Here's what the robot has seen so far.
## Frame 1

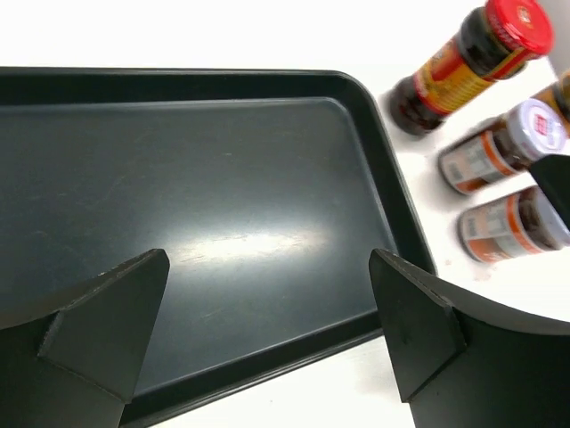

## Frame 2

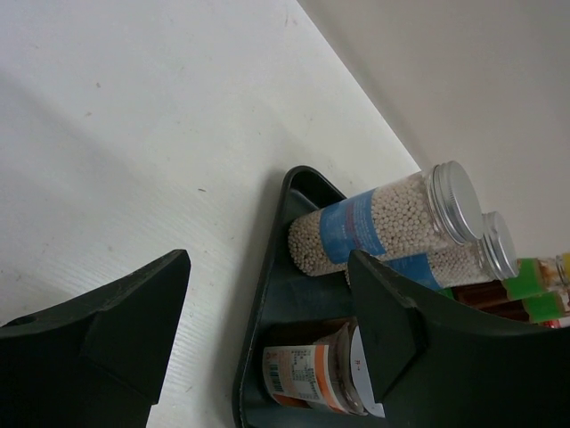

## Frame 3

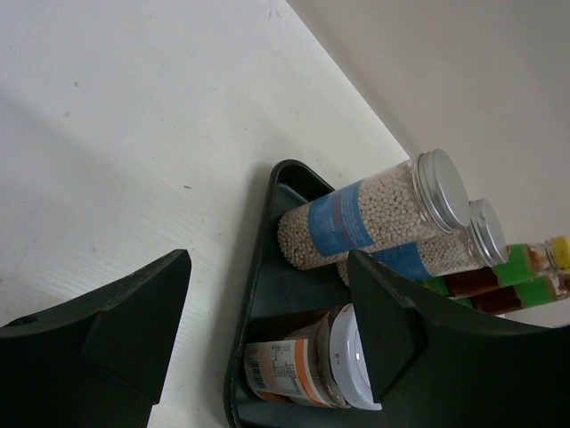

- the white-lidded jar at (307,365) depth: 20.6 centimetres.
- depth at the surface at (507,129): 57.8 centimetres.
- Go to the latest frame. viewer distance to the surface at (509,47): 48.1 centimetres.
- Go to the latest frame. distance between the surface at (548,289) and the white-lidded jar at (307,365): 30.8 centimetres.
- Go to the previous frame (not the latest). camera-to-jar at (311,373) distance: 20.9 centimetres.
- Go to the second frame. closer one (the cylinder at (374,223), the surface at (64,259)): The surface at (64,259).
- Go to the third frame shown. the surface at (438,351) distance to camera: 6.4 centimetres.
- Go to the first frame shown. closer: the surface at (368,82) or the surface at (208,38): The surface at (208,38).
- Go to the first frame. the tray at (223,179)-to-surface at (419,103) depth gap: 5.8 centimetres.
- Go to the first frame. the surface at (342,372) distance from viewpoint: 27.1 centimetres.
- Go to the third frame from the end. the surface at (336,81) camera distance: 33.6 centimetres.
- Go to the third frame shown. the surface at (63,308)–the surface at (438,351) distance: 8.4 centimetres.
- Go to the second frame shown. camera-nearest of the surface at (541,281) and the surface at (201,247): The surface at (201,247).
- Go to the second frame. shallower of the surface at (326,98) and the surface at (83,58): The surface at (83,58).
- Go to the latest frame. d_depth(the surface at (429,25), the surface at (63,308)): 40.1 centimetres.
